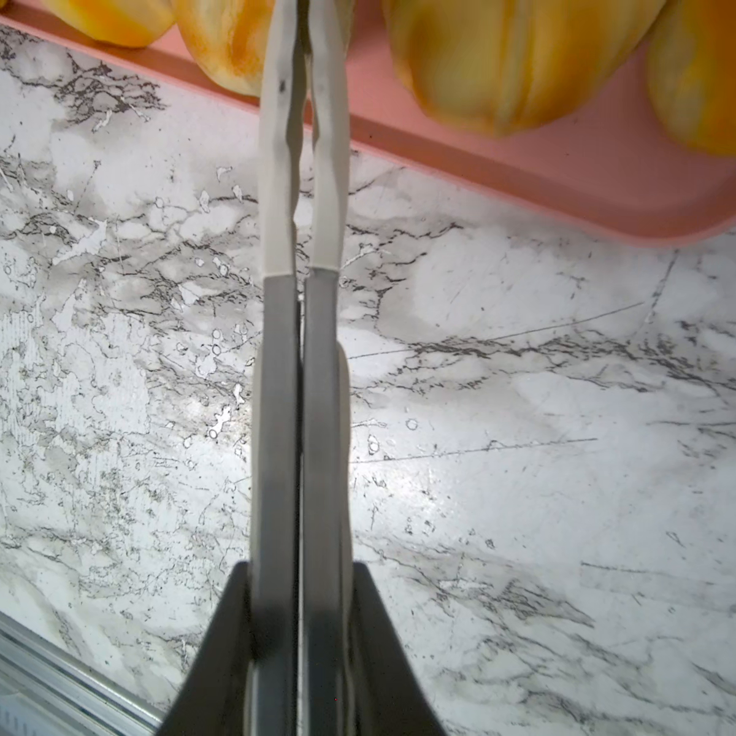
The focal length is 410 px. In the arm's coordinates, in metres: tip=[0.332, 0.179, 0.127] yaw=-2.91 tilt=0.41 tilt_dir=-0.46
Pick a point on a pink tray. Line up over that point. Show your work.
Pink tray: at (600, 170)
Going straight down, the gripper lands at: (377, 413)
Error right in the image: about 0.080 m
Error up in the image: about 0.098 m
Image right, in the arm's axes = (cos(yaw), sin(yaw)) = (cos(-2.91), sin(-2.91)) = (-0.973, -0.230)
Image up, in the arm's axes = (-sin(yaw), cos(yaw)) = (0.230, -0.973)
Move = error right * image right + error up * image up = 0.080 * (-0.973, -0.230) + 0.098 * (0.230, -0.973) = (-0.055, -0.114) m
Goal = tip + move = (0.332, 0.179) + (-0.055, -0.114) = (0.277, 0.065) m
Distance to move = sqrt((-0.055)^2 + (-0.114)^2) = 0.127 m
Lined up to begin with (within 0.02 m)? 0.127 >= 0.02, so no
